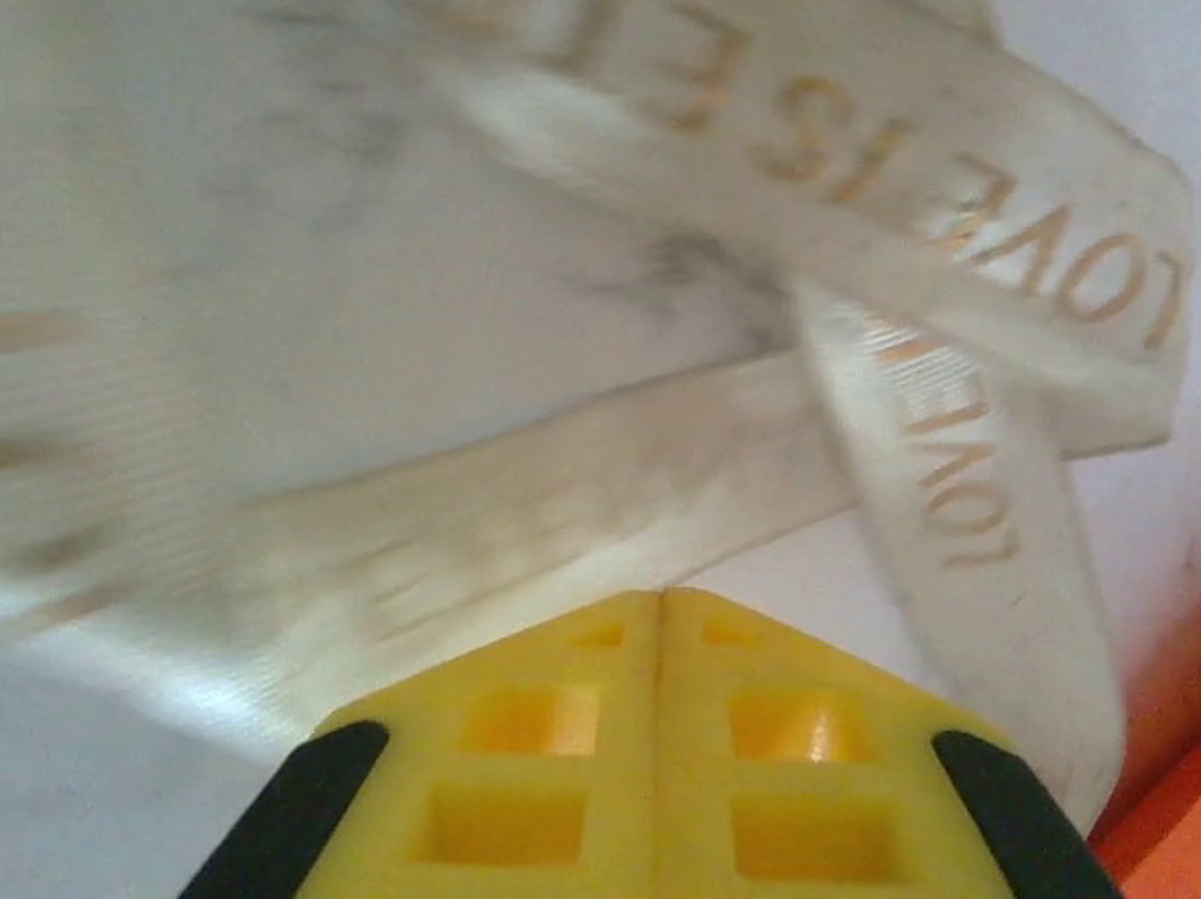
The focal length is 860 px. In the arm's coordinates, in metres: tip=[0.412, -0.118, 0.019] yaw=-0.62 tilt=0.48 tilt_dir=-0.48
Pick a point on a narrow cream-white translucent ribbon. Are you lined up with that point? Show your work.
Narrow cream-white translucent ribbon: pixel (651, 25)
Where the gripper would land: (639, 608)
Error right in the picture: about 0.001 m
Error up in the picture: about 0.064 m
Picture right, in the arm's axes = (cos(yaw), sin(yaw)) = (cos(-0.62), sin(-0.62)) = (0.814, -0.581)
Picture up, in the arm's axes = (-sin(yaw), cos(yaw)) = (0.581, 0.814)
Move = error right * picture right + error up * picture up = 0.001 * (0.814, -0.581) + 0.064 * (0.581, 0.814) = (0.038, 0.052) m
Goal = tip + move = (0.412, -0.118) + (0.038, 0.052) = (0.450, -0.066) m
Length of the move = sqrt(0.038^2 + 0.052^2) = 0.064 m
Lined up (within 0.02 m)? 0.064 >= 0.02, so no
